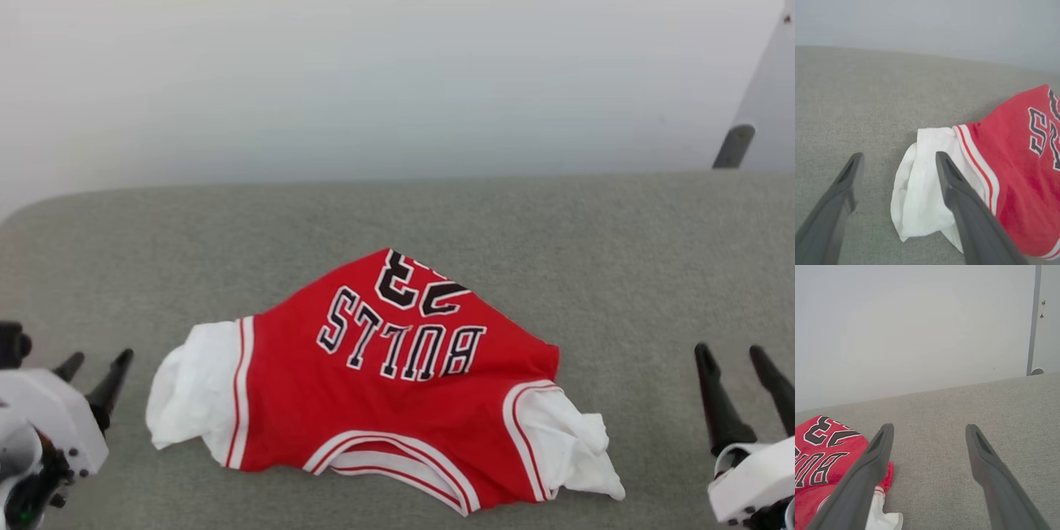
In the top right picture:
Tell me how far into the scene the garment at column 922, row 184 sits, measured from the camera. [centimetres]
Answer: 18.9 centimetres
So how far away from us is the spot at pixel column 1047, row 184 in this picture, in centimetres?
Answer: 22.5 centimetres
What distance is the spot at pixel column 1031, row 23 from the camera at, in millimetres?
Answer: 509 millimetres
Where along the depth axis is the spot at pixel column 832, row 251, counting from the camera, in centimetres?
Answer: 5.8 centimetres
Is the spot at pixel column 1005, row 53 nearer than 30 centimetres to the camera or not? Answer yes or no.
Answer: no
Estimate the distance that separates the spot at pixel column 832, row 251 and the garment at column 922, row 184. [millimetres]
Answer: 134 millimetres
